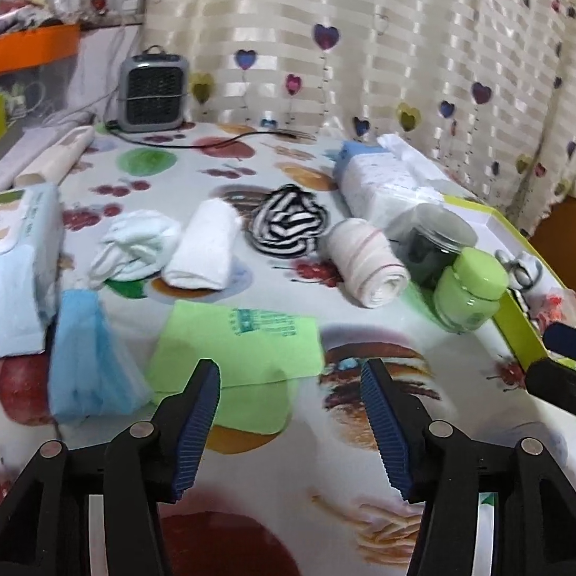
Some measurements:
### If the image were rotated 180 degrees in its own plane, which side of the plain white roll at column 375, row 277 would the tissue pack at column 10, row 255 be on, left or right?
right

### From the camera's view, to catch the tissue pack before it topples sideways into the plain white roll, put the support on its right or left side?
right

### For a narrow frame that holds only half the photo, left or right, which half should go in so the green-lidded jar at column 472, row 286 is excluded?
left

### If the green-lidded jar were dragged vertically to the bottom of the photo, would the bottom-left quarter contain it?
no

